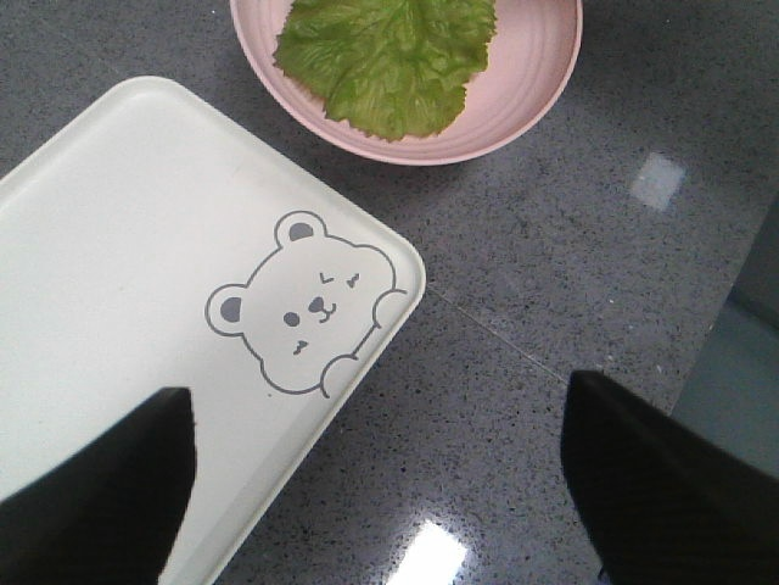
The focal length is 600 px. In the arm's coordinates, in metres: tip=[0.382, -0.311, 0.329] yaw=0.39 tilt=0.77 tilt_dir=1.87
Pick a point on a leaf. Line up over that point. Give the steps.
Leaf: at (390, 55)
Where the gripper would land: (322, 479)
Gap right in the image ≈ 0.031 m
Gap up in the image ≈ 0.262 m
Image right, in the arm's axes = (cos(yaw), sin(yaw)) = (cos(0.39), sin(0.39)) = (0.925, 0.380)
Image up, in the arm's axes = (-sin(yaw), cos(yaw)) = (-0.380, 0.925)
Move = gap right · image right + gap up · image up = 0.031 · (0.925, 0.380) + 0.262 · (-0.380, 0.925) = (-0.071, 0.254) m
New position = tip + move = (0.382, -0.311) + (-0.071, 0.254) = (0.311, -0.057) m
Length of the move = √((-0.071)² + 0.254²) = 0.264 m
Already lined up (within 0.02 m)? 0.264 ≥ 0.02, so no
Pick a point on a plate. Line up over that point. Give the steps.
Plate: at (511, 110)
Where the gripper would land: (322, 479)
Gap right in the image ≈ 0.120 m
Gap up in the image ≈ 0.242 m
Image right, in the arm's axes = (cos(yaw), sin(yaw)) = (cos(0.39), sin(0.39)) = (0.925, 0.380)
Image up, in the arm's axes = (-sin(yaw), cos(yaw)) = (-0.380, 0.925)
Move = gap right · image right + gap up · image up = 0.120 · (0.925, 0.380) + 0.242 · (-0.380, 0.925) = (0.019, 0.269) m
New position = tip + move = (0.382, -0.311) + (0.019, 0.269) = (0.401, -0.042) m
Length of the move = √(0.019² + 0.269²) = 0.270 m
Already lined up (within 0.02 m)? 0.270 ≥ 0.02, so no
